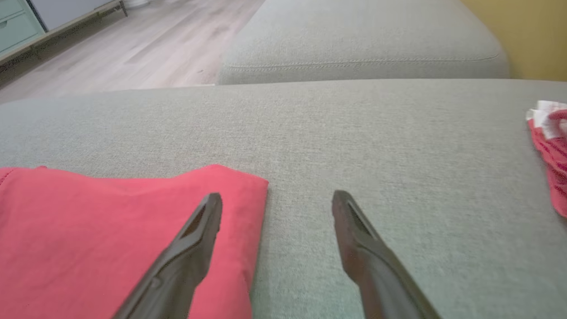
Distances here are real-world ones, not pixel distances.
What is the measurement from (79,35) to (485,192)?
3077 mm

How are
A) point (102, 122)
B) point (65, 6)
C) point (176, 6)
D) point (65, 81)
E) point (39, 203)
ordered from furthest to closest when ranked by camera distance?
point (176, 6)
point (65, 6)
point (65, 81)
point (102, 122)
point (39, 203)

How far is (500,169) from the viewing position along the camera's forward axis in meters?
0.212

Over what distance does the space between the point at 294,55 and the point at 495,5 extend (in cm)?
45.6

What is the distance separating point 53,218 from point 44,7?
2.507 meters

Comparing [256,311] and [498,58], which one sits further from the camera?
[498,58]

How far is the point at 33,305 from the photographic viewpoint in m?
0.139

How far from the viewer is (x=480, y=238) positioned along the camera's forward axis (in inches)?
6.70

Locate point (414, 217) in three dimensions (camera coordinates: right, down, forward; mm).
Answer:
(88, 39, 185)

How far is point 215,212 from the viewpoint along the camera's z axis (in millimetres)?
96

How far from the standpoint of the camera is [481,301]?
14.4 centimetres

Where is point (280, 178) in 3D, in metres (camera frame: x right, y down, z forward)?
(-0.003, 0.015, 0.222)

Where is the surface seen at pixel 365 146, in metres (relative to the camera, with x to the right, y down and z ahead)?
(0.071, -0.011, 0.242)

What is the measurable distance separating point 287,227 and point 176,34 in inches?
84.66

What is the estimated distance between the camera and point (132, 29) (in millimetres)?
2234

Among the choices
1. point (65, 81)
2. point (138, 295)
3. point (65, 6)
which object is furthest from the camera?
point (65, 6)

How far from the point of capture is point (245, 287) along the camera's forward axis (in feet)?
0.451

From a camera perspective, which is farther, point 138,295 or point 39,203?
point 39,203

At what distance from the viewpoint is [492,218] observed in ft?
0.592

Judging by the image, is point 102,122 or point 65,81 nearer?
point 102,122

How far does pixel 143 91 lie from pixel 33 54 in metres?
2.509

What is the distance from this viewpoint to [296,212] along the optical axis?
0.195m

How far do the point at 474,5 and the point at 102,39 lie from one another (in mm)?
2429
